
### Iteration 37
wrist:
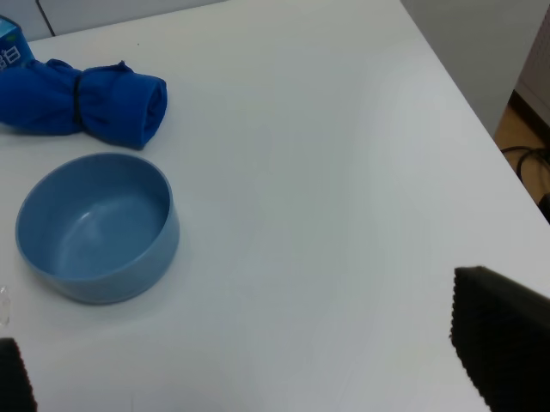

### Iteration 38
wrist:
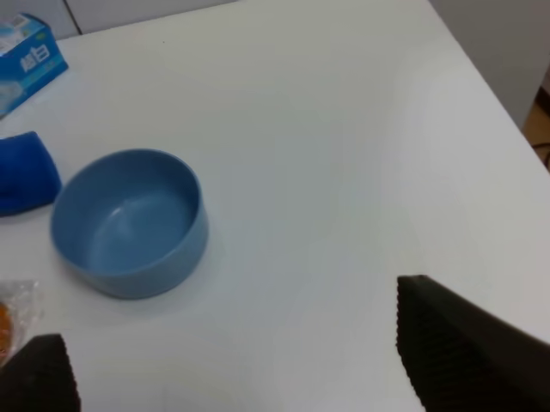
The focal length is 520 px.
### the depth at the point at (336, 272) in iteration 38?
Approximately 37.2 cm.

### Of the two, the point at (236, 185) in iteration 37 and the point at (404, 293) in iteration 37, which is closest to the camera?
The point at (404, 293) in iteration 37.

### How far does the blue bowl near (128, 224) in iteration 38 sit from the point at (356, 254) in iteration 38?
Approximately 17.6 cm.

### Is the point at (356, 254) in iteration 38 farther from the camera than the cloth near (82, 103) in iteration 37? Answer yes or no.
No.

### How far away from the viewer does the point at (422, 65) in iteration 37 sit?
Approximately 55.9 cm.

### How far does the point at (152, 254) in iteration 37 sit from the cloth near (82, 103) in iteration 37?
Approximately 21.2 cm.

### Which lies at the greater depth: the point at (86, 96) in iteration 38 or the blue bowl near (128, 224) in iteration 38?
The point at (86, 96) in iteration 38.

